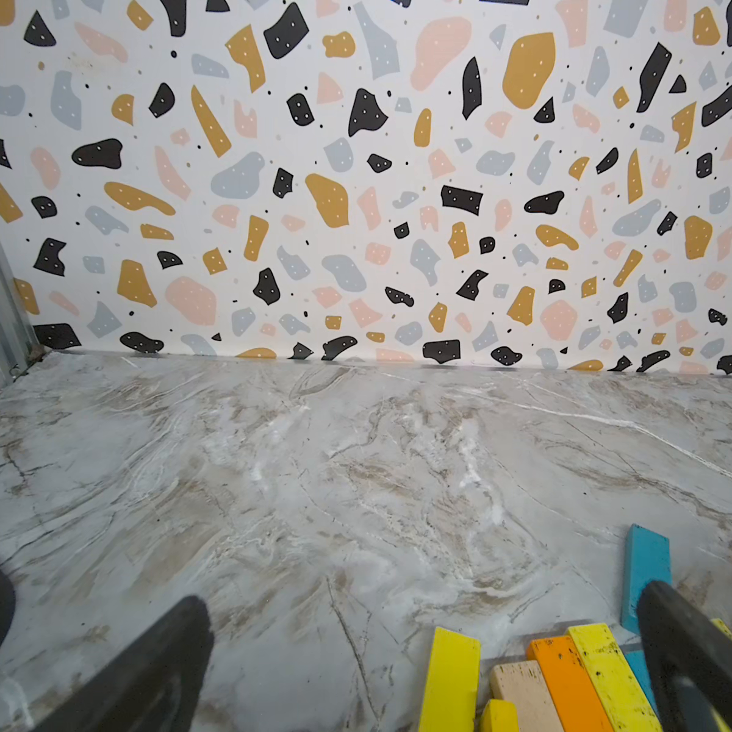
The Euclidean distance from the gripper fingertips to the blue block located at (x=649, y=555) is 0.314 m.
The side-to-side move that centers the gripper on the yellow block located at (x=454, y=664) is 0.027 m right.
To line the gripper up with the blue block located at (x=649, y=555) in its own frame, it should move 0.193 m right and 0.178 m down.
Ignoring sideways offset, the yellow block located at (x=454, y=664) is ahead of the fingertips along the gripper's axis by 0.085 m.
